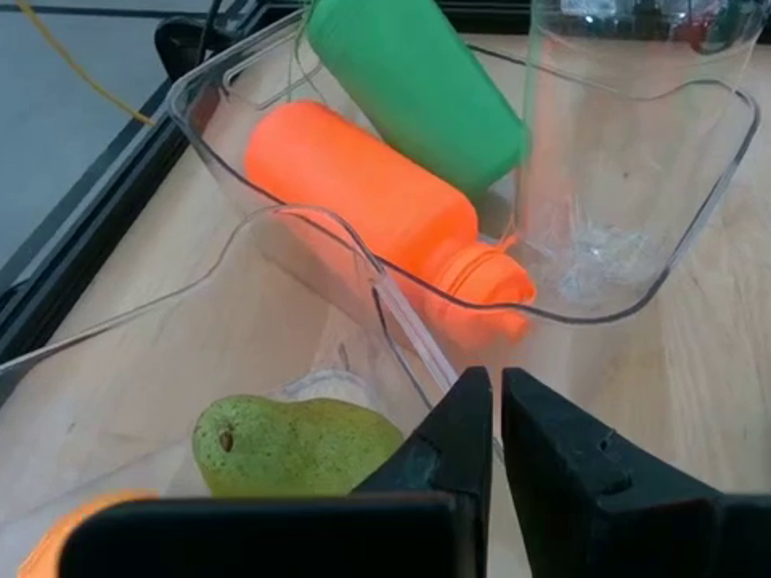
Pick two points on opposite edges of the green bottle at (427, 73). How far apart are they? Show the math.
Real size ≈ 6.4 cm
Opposite edges: (370, 119), (463, 45)
Size in the image = √((463 − 370)² + (119 − 45)²) = 119 px
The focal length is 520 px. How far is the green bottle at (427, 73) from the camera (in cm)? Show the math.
Distance from the camera = focal length × real size ÷ size in the image = 520 × 6.4 ÷ 119 = 28.0 cm
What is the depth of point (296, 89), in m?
0.450
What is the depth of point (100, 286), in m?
0.328
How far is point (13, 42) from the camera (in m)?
2.347
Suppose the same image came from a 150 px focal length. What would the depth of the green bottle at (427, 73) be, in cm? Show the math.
Distance from the camera = focal length × real size ÷ size in the image = 150 × 6.4 ÷ 119 = 8.1 cm
